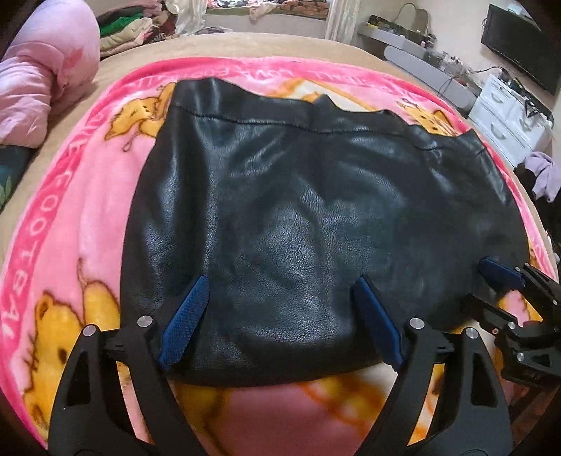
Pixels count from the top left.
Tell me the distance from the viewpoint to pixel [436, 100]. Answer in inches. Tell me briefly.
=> 18.2 inches or so.
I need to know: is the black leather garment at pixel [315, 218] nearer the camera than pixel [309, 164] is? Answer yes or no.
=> yes
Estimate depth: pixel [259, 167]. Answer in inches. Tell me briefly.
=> Roughly 5.9 inches.
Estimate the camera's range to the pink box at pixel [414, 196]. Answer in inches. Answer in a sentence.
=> I don't see a pink box.
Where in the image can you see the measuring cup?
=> The camera can't see the measuring cup from here.
